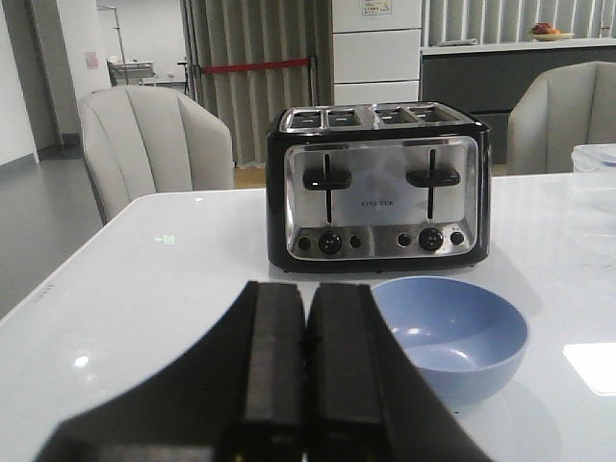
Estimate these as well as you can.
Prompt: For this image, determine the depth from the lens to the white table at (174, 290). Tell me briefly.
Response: It's roughly 22.1 inches from the lens.

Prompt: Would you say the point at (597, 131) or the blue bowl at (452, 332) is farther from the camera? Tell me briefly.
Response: The point at (597, 131) is the more distant one.

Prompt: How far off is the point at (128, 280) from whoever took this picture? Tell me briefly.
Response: I'd estimate 23.3 inches.

